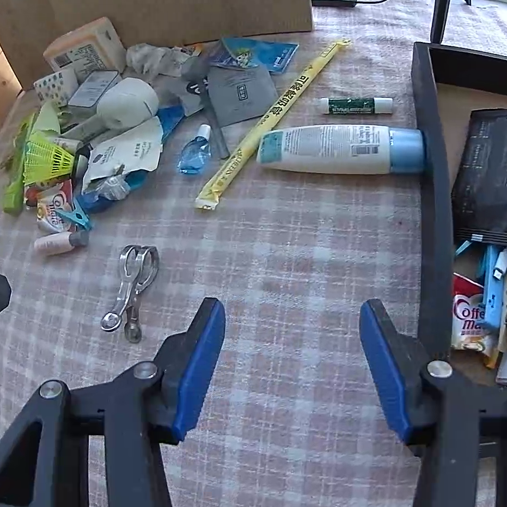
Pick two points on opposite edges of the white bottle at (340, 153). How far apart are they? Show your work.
Physical size ≈ 4.3 cm
Edge pixels: (340, 124), (340, 175)
Size in the image = 175 − 124 = 51 px
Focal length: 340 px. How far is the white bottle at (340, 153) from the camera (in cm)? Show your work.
Depth = focal length × physical size / size in the image = 340 × 4.3 / 51 = 28.7 cm
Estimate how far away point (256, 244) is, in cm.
26.9
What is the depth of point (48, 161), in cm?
28.5
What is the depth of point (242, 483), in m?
0.19
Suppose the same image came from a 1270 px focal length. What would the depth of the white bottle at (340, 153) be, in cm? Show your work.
Depth = focal length × physical size / size in the image = 1270 × 4.3 / 51 = 107.1 cm
